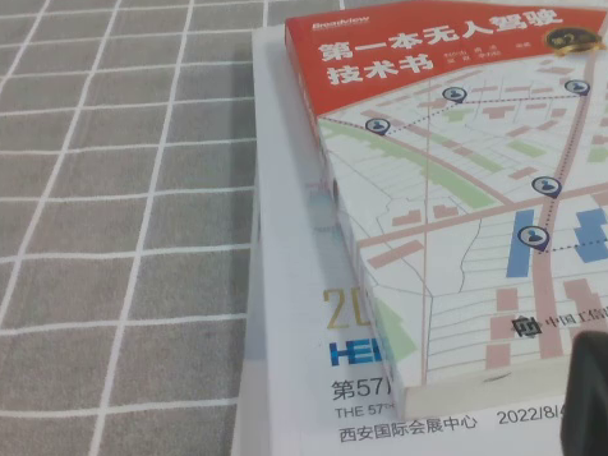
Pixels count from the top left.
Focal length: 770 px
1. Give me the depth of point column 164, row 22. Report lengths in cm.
Maybe 47.3 cm.
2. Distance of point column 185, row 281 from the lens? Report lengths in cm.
Somewhere near 30.6 cm.
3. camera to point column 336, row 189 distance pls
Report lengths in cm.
29.4 cm.
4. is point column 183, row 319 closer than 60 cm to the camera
Yes.
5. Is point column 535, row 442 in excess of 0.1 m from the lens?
Yes.
